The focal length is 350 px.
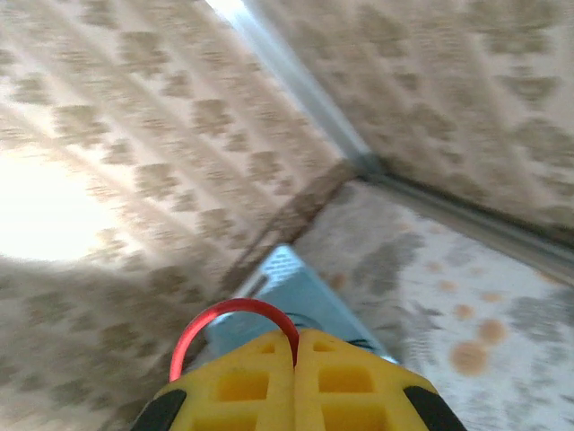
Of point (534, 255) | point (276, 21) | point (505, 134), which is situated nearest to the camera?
point (505, 134)

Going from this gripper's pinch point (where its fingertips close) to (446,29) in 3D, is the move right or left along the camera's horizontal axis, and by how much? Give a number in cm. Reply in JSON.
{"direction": "right", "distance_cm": 13.0}

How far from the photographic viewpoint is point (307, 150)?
2.246 ft

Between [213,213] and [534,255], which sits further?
[213,213]

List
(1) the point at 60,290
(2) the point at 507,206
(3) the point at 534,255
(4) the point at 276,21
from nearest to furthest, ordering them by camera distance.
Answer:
(3) the point at 534,255
(2) the point at 507,206
(4) the point at 276,21
(1) the point at 60,290

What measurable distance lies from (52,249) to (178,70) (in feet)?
1.135

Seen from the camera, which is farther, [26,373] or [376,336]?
[26,373]

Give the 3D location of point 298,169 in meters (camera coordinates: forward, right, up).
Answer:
(0.691, 0.017, 0.090)

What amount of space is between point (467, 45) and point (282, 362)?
313 millimetres

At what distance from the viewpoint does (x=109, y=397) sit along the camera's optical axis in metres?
0.690

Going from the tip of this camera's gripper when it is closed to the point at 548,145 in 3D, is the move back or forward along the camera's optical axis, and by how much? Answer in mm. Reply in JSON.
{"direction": "forward", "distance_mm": 224}

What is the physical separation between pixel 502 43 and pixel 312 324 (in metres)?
0.457

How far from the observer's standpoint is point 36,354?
23.61 inches

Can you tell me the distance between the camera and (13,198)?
1.663ft

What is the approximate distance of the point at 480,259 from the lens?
458 millimetres

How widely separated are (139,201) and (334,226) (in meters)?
0.354

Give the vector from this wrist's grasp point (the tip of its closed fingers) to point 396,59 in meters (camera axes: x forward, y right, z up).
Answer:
(0.284, 0.115, 0.204)

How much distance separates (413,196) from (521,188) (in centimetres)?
21.7

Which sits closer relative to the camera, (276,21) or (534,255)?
(534,255)

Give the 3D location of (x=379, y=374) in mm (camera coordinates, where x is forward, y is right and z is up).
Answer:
(67, 17, -31)

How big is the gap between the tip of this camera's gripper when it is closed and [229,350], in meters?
0.551

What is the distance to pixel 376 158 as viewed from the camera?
696mm

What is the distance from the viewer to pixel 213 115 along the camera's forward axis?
586 millimetres

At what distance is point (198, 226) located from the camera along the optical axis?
64.5cm

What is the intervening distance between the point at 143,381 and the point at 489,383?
633 millimetres

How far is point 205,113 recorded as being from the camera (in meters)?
0.580

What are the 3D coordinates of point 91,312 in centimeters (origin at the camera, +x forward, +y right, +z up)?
(61.6, -35.3, -17.3)
